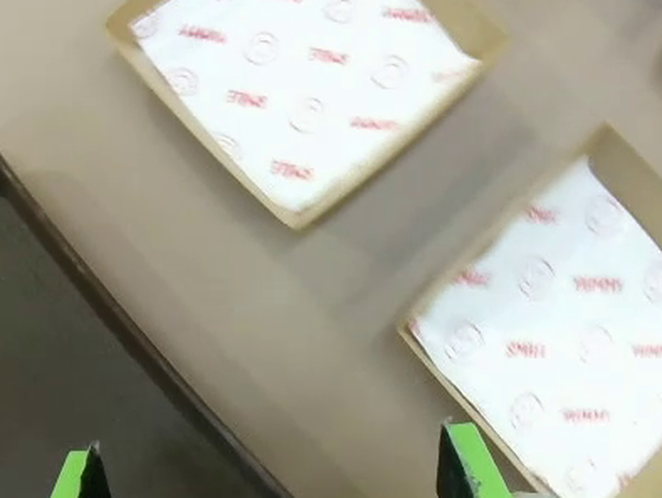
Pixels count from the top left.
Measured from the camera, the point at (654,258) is 26.6 centimeters away.
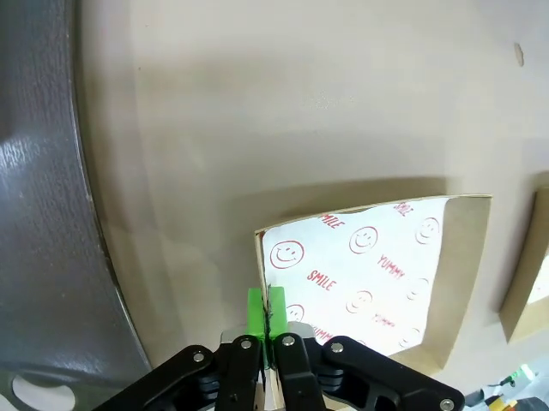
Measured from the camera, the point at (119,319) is 17.2 centimeters away.
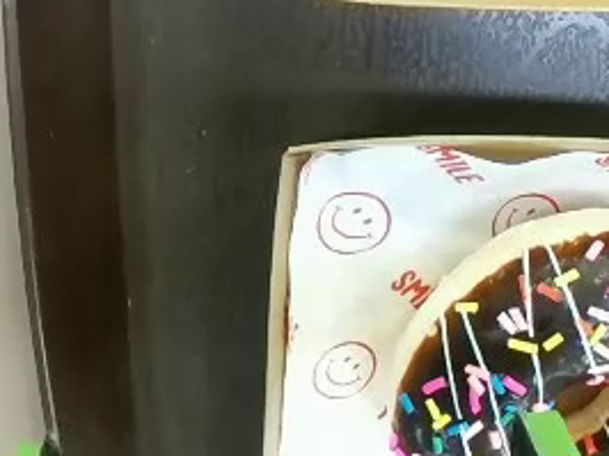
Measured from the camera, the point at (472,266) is 18.7 centimeters away.
